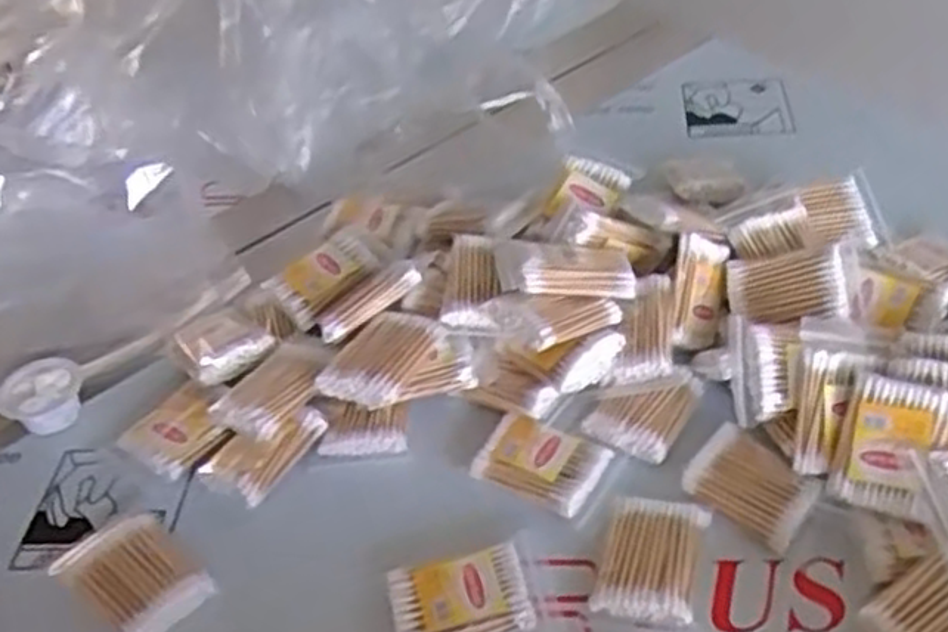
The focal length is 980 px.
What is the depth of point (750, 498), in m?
0.57
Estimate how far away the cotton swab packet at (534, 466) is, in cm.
60.2
